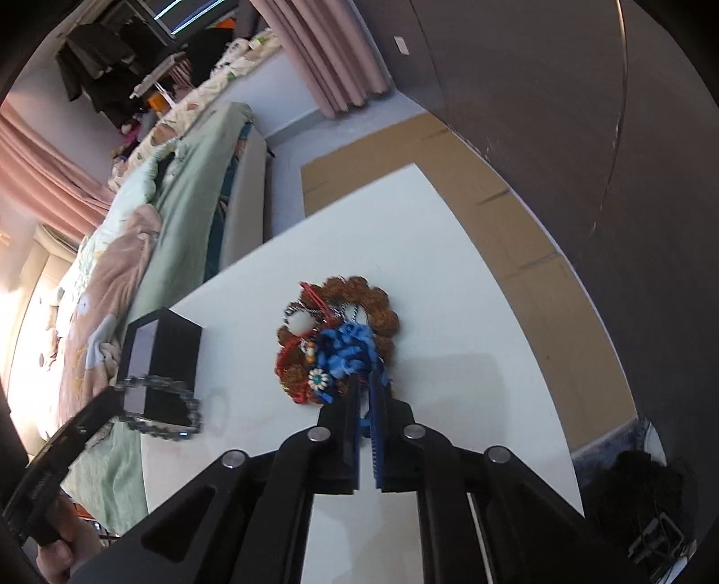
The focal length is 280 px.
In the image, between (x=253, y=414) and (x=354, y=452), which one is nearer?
(x=354, y=452)

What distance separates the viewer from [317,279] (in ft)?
0.783

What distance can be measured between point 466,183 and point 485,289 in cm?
77.0

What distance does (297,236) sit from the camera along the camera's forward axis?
27.6cm

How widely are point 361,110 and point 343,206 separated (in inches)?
57.66

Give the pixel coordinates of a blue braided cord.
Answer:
[348, 355]

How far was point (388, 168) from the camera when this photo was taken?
0.957 meters

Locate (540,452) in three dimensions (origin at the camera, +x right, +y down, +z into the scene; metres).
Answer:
(0.102, 0.081, 0.115)

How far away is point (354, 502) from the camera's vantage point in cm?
14.8

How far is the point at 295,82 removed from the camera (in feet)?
3.775

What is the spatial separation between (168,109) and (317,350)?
1957 millimetres

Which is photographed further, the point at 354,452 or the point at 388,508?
the point at 388,508

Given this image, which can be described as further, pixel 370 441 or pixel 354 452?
pixel 370 441

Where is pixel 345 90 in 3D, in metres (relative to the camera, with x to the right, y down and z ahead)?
(-0.077, -1.189, 1.162)

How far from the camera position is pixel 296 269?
0.838 ft

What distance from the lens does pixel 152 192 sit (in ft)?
2.071

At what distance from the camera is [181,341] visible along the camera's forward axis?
250 millimetres

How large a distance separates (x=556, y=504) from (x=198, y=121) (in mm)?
1897
